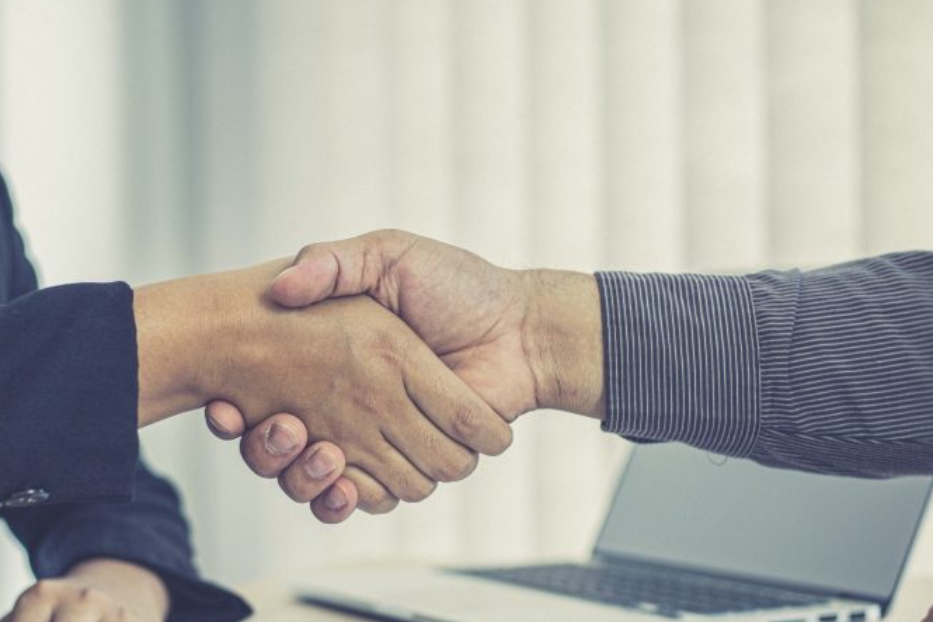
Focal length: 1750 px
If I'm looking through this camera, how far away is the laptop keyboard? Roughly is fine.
909 millimetres
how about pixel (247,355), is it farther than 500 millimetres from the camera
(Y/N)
Y
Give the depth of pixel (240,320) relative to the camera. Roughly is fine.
827 millimetres
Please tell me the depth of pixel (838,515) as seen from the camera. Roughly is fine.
909 millimetres
